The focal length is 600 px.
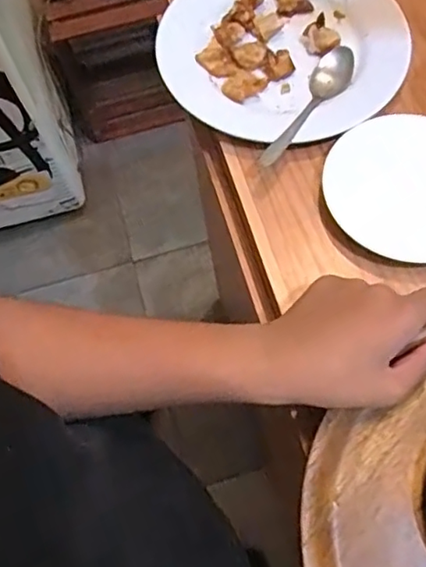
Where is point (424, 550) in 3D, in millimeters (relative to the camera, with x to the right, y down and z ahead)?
(144, 180, 420)

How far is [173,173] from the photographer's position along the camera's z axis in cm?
171.6

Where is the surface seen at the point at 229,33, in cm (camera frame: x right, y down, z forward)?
(1.7, -25.6, 59.7)

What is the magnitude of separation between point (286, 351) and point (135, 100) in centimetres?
158.5

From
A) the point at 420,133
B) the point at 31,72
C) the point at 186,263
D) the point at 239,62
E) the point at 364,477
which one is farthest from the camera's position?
the point at 186,263

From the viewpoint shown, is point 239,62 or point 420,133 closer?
point 420,133

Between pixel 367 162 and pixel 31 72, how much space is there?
39.34 inches

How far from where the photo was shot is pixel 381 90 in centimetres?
54.6

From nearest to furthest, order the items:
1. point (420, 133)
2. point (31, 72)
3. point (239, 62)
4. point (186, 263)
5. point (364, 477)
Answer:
point (364, 477) → point (420, 133) → point (239, 62) → point (31, 72) → point (186, 263)

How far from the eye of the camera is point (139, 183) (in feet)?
5.71

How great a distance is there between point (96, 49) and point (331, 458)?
1717mm

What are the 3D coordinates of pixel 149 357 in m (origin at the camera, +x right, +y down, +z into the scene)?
(-0.043, 0.050, 0.416)

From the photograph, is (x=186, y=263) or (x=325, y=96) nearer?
(x=325, y=96)

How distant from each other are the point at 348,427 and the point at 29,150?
1.18 m

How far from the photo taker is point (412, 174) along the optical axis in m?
0.52

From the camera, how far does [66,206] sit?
1.67 metres

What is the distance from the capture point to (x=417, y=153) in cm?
52.7

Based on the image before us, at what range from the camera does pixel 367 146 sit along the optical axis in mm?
534

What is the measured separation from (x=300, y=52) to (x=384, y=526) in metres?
0.43

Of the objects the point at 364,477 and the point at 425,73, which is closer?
the point at 364,477

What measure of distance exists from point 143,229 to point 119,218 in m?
0.08

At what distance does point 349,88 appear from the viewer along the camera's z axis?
0.56 meters

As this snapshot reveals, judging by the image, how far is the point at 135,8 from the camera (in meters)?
1.45
